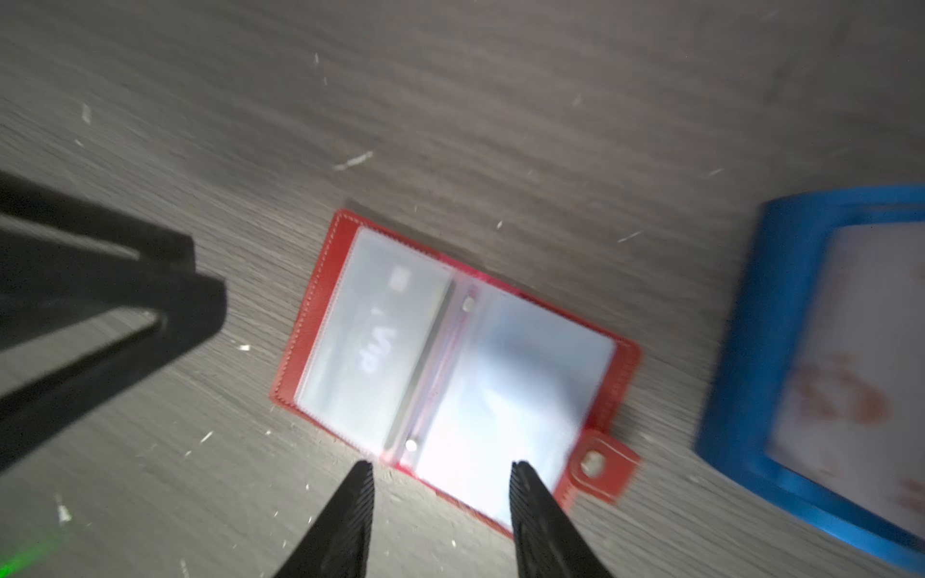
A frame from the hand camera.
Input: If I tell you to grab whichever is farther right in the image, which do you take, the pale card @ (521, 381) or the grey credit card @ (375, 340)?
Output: the pale card
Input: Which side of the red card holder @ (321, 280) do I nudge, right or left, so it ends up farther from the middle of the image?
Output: right
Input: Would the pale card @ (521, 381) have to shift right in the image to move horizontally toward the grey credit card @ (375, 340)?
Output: no
